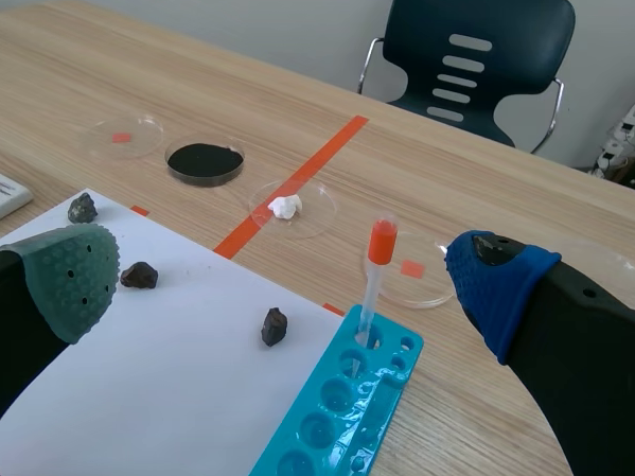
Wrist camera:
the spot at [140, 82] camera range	0.596m.
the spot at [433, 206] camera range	0.469m.
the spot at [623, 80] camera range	1.486m.
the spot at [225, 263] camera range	0.377m.
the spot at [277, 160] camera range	0.497m.
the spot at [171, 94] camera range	0.581m.
